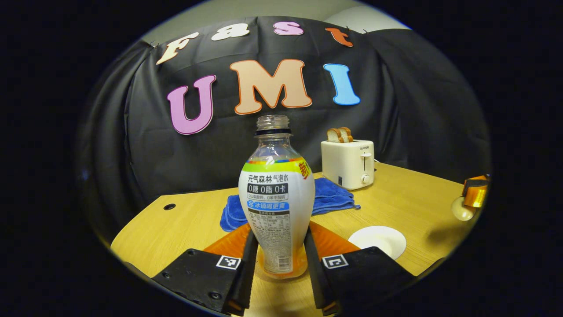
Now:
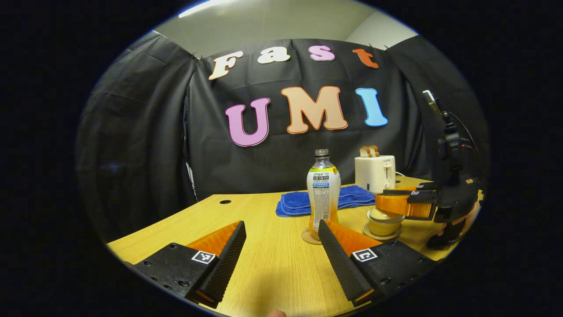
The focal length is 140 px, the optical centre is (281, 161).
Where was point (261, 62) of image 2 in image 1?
[214, 39]
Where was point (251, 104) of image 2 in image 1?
[195, 83]
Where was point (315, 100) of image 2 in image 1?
[272, 74]
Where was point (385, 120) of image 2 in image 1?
[357, 99]
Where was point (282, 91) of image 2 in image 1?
[231, 66]
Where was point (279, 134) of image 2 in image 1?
[226, 117]
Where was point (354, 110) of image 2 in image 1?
[320, 86]
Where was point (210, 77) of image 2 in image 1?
[158, 62]
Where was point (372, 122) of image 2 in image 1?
[342, 100]
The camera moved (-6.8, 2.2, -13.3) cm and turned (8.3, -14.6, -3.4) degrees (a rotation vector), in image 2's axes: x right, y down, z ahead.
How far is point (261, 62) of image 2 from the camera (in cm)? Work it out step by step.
Match in image 1: (214, 39)
Lens distortion: too large to triangulate
Depth by eye ≈ 73.0 cm
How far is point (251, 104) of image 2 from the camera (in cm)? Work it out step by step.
Match in image 1: (195, 83)
Lens distortion: too large to triangulate
Depth by eye ≈ 74.6 cm
